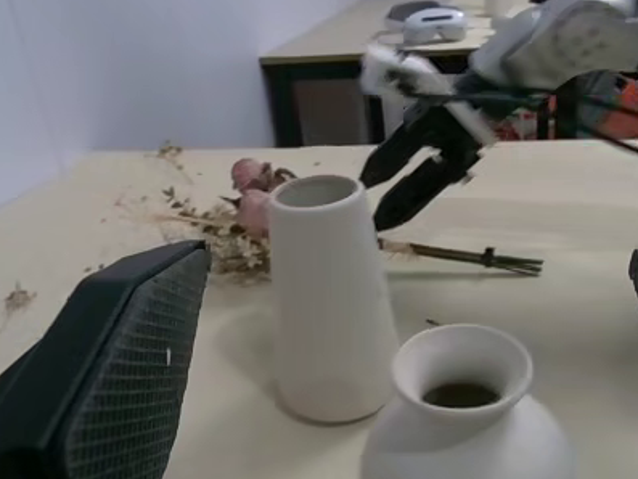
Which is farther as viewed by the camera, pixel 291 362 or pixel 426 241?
pixel 426 241

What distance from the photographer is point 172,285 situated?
0.288 ft

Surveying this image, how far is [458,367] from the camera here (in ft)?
0.77

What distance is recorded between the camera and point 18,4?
0.77 meters

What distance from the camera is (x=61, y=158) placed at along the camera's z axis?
83.7 cm

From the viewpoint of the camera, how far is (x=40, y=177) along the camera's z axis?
2.647 feet

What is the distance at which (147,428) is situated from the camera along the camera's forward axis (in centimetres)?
7.8

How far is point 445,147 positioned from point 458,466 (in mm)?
267

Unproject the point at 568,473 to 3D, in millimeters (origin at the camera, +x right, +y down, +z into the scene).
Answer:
(82, 78, 204)

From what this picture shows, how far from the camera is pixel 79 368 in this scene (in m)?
0.07

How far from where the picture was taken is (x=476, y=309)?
0.47 m

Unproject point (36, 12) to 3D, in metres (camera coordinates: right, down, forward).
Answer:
(-0.341, -0.277, 0.789)

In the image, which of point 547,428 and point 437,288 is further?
point 437,288

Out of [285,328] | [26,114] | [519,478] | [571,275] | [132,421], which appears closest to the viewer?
[132,421]

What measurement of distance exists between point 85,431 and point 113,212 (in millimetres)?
725

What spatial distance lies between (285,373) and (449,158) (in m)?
0.18

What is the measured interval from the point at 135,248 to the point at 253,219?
0.18m

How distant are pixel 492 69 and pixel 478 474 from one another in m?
0.29

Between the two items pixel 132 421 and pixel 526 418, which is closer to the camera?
pixel 132 421

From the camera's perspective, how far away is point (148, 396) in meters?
0.08

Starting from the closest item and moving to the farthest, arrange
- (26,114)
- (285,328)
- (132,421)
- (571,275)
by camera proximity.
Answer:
1. (132,421)
2. (285,328)
3. (571,275)
4. (26,114)

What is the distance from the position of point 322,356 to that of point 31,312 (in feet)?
1.02

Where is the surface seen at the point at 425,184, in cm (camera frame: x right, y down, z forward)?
(7.5, -3.9, 44.4)
